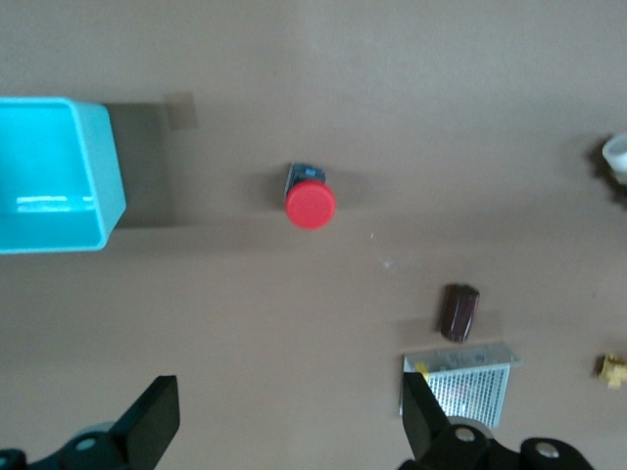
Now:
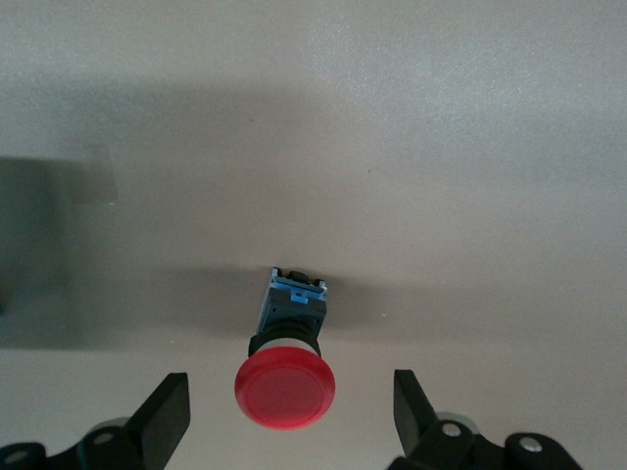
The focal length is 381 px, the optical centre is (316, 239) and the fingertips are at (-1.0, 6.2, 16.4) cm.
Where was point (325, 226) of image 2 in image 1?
[321, 135]
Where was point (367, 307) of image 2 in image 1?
[349, 185]
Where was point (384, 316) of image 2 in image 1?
[359, 190]
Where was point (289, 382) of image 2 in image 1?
[312, 197]
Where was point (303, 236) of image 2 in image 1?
[309, 142]
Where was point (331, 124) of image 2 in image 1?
[320, 73]
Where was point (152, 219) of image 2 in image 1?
[220, 137]
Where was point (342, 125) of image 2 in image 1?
[326, 73]
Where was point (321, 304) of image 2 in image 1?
[322, 176]
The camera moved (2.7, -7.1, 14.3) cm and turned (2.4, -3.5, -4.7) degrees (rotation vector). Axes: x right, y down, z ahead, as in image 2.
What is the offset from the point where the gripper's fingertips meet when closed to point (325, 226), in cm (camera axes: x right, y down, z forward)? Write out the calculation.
Match in image 1: (321, 135)
Lens distortion: small
With the camera's turn undone = (321, 135) rotated by (-2.4, 3.5, 4.7) degrees = (352, 153)
Disparity in y = 153 - 226 = -73 px
Pixels from centre = 153 - 239 = -86 px
Depth = (focal length * move down - pixels from centre * move ahead) / disparity = (381 * (-7.1) - (-86) * 14.3) / (-73) = (-2705.1 - (-1229.8)) / (-73) = -1475.3 / (-73) = 20.2 cm
Right of the camera = (x - centre x) * depth / focal length = (325 - 316) * 20.2 / 381 = 0.5 cm
Down from the camera = (y - centre y) * depth / focal length = (226 - 239) * 20.2 / 381 = -0.7 cm
From the fingertips = (right, down, depth) - fingertips = (0.5, -0.7, 20.2) - (-1.0, 6.2, 16.4) = (1.5, -6.9, 3.8) cm
Between the fingers? no
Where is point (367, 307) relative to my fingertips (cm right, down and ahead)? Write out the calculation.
Match in image 1: (349, 185)
Lens distortion: small
With the camera's turn undone = (349, 185) rotated by (-2.4, 3.5, 4.7) degrees = (376, 205)
Disparity in y = 205 - 307 = -102 px
Pixels from centre = 205 - 239 = -34 px
Depth = (focal length * move down - pixels from centre * move ahead) / disparity = (381 * (-7.1) - (-34) * 14.3) / (-102) = (-2705.1 - (-486.2)) / (-102) = -2218.9 / (-102) = 21.8 cm
Right of the camera = (x - centre x) * depth / focal length = (367 - 316) * 21.8 / 381 = 2.9 cm
Down from the camera = (y - centre y) * depth / focal length = (307 - 239) * 21.8 / 381 = 3.9 cm
From the fingertips = (right, down, depth) - fingertips = (2.9, 3.9, 21.8) - (-1.0, 6.2, 16.4) = (3.9, -2.3, 5.4) cm
Between the fingers? no
